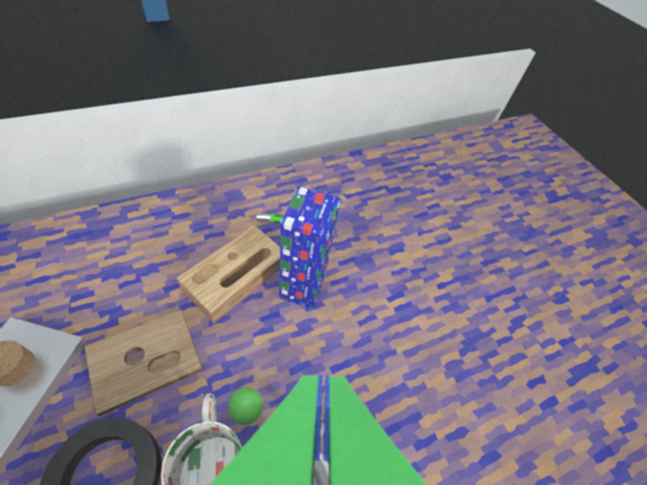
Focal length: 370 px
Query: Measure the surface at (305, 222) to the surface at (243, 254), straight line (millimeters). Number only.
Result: 183
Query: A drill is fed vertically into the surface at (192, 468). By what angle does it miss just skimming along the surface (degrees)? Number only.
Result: 90
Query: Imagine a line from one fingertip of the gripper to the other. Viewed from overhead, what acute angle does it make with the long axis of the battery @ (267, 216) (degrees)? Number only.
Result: 1
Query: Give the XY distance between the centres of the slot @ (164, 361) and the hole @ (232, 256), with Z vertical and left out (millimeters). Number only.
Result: 172
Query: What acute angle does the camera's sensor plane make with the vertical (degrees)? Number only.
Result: 53
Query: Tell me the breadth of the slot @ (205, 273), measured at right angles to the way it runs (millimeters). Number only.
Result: 22
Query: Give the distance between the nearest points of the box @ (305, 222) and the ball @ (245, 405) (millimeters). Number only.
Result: 142
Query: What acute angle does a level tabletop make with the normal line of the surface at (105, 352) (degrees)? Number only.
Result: 90
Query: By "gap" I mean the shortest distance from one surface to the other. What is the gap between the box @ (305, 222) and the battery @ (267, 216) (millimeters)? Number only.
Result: 89
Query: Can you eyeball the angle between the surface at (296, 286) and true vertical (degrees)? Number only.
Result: 0
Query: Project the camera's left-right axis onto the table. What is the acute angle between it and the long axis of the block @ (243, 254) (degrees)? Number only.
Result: 48
